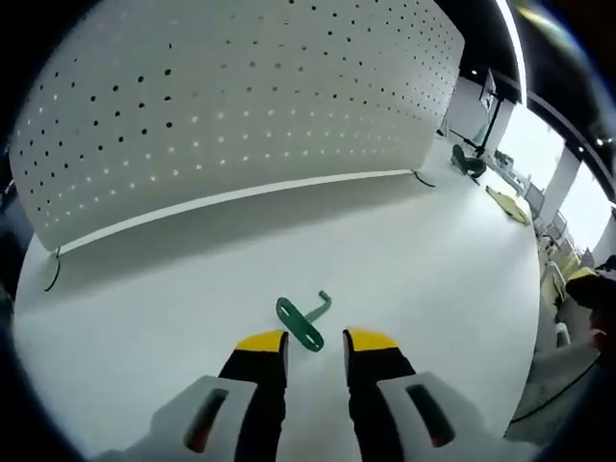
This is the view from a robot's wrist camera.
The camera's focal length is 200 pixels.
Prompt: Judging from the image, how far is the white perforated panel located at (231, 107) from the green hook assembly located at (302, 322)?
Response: 7.6 inches

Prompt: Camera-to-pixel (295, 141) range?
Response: 8.7 inches

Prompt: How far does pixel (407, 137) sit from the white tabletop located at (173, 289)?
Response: 16.0 inches

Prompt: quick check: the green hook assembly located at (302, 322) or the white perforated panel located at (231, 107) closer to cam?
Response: the green hook assembly

